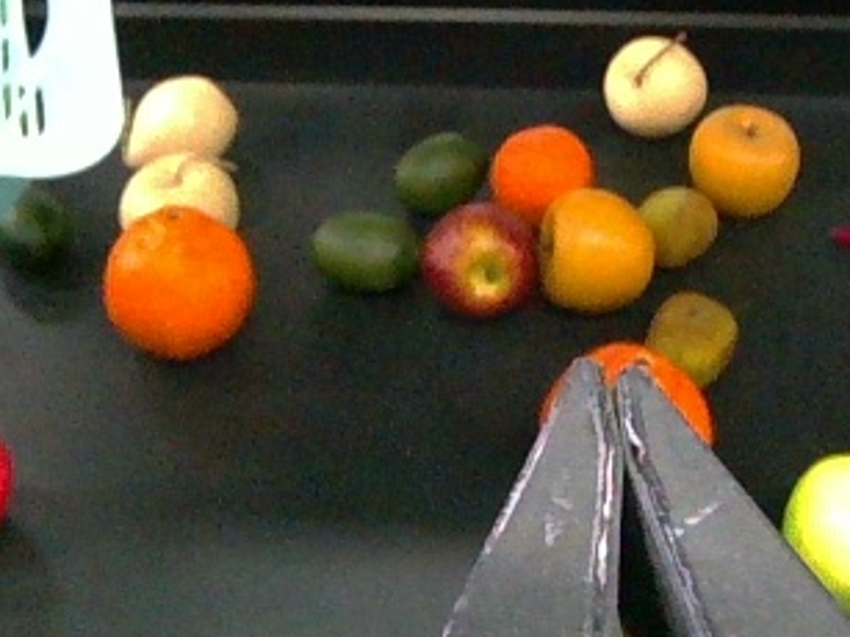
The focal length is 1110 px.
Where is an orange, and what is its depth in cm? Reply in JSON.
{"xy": [181, 275], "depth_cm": 69.9}
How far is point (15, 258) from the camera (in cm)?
80.2
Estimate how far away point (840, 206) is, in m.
0.890
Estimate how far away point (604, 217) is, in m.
0.759
